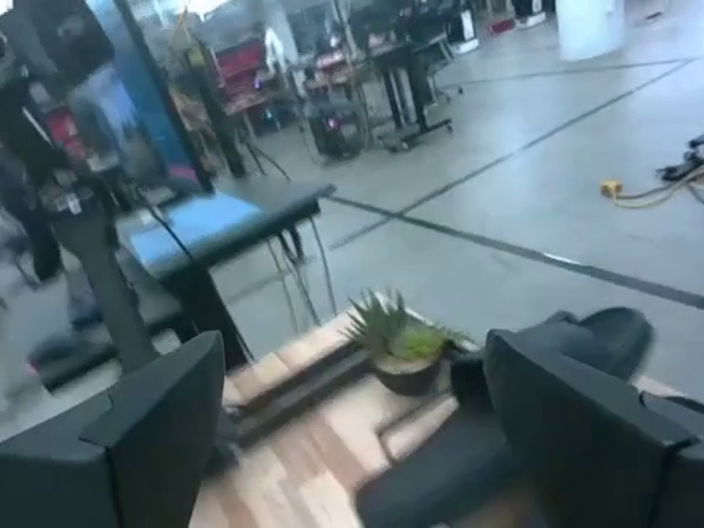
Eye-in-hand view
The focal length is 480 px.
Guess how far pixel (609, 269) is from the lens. Roughly 88.3 inches from the viewpoint.
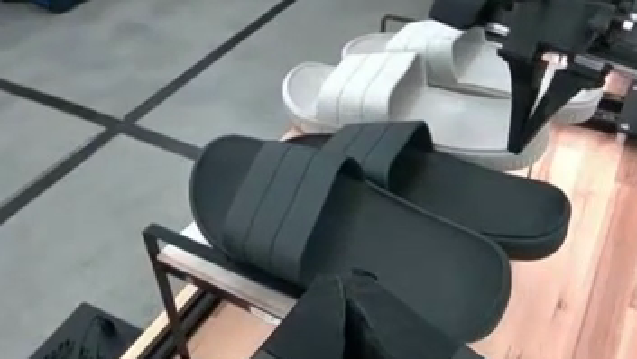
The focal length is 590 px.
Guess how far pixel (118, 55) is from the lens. Roughly 112.0 inches from the viewpoint.
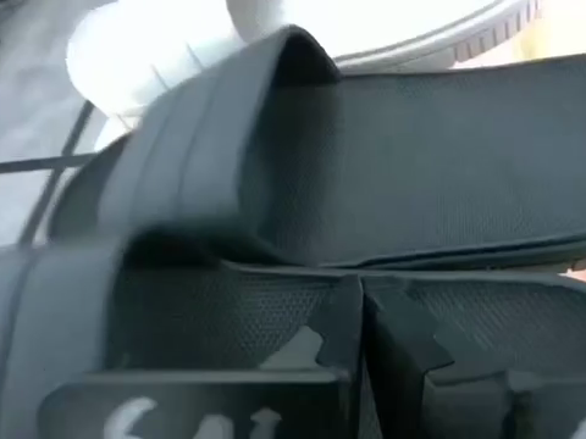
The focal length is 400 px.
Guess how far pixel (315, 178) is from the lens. Roughly 5.5 inches from the viewpoint.
